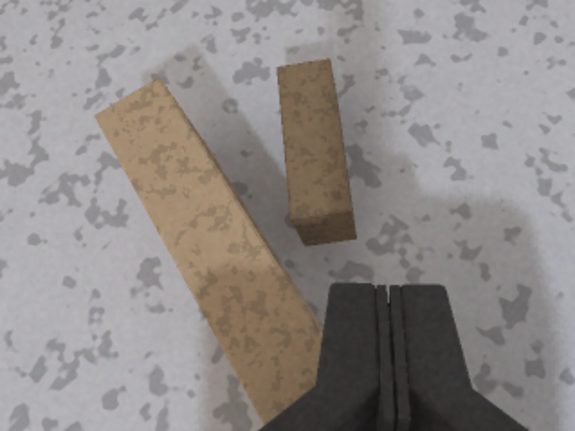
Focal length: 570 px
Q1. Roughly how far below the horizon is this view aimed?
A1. Roughly 69°.

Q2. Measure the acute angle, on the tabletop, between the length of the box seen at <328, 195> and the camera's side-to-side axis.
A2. Roughly 85°.

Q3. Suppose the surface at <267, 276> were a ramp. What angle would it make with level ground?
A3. Roughly 1°.

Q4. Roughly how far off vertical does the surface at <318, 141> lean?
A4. Roughly 90°.

